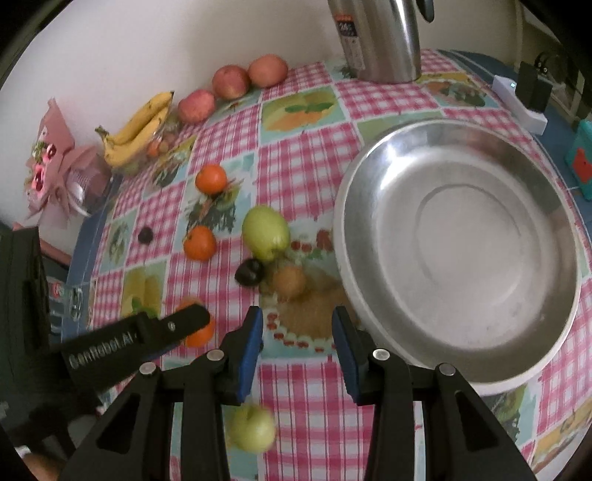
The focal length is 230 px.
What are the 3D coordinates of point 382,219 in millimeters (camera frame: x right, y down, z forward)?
(73, -29, 179)

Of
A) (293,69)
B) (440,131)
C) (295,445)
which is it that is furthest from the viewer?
(293,69)

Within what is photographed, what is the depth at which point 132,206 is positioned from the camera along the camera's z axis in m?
0.349

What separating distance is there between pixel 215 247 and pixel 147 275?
0.130 m

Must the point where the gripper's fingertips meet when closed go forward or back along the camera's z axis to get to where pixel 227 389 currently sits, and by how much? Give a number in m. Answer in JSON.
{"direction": "back", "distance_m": 0.067}

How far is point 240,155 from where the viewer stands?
27.8cm

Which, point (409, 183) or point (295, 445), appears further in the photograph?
point (409, 183)

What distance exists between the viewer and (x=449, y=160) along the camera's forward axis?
0.173m

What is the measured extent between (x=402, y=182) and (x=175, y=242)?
267mm

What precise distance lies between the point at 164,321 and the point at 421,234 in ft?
0.651

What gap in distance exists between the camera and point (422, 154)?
7.07 inches

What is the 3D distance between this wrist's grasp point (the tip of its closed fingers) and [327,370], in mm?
61

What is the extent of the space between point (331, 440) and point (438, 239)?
180 mm

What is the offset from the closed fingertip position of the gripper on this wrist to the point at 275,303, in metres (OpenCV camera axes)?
(-0.017, 0.005, 0.059)

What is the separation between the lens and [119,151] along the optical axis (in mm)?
350

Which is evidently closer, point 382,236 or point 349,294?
point 349,294

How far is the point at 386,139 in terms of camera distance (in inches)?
6.75

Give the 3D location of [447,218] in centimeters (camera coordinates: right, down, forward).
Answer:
(13.1, -3.1, 16.1)

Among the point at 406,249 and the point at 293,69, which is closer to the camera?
the point at 406,249

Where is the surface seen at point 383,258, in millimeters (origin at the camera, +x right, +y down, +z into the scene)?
(69, 3, 168)

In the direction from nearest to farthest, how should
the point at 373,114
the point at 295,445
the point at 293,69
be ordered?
the point at 295,445 → the point at 373,114 → the point at 293,69

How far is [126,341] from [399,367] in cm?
10.8

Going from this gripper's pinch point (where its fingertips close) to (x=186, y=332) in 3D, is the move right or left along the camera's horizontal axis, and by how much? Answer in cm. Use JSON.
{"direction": "left", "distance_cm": 7.2}

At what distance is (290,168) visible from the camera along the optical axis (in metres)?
0.237

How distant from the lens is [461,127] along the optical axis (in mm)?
152

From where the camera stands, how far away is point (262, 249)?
176 millimetres
